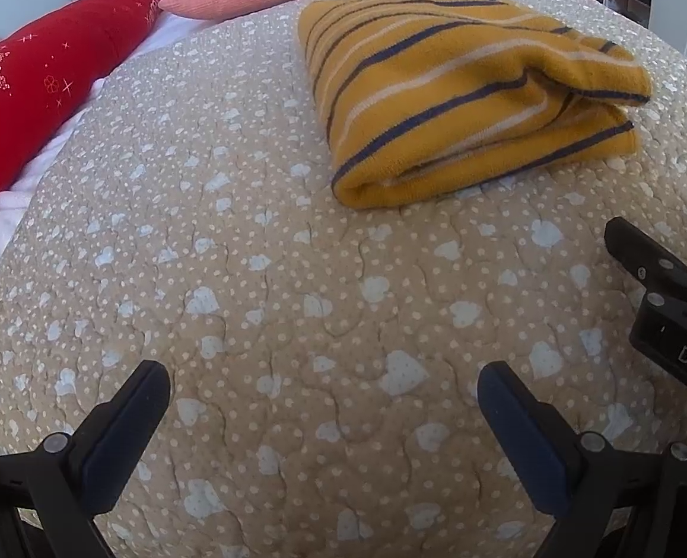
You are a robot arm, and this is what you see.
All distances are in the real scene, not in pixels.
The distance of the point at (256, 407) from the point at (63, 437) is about 8.4 centimetres.
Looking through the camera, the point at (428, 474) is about 11.8 centimetres away.
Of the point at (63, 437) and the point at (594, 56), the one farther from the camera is the point at (594, 56).
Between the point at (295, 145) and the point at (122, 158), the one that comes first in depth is the point at (295, 145).
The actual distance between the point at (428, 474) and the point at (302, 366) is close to 6.6 centimetres.
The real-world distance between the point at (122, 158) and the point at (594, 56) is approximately 38.0 centimetres.
